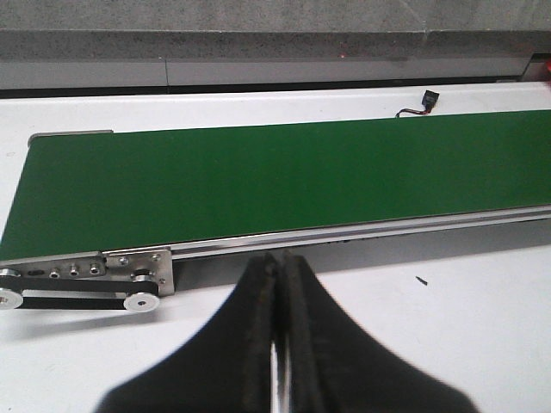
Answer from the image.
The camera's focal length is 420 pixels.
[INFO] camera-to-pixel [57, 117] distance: 55.0 cm
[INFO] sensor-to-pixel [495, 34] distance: 64.0 cm
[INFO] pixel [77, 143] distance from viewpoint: 41.8 cm
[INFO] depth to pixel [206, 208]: 37.3 cm
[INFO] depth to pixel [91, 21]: 53.8 cm
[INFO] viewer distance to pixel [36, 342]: 34.5 cm
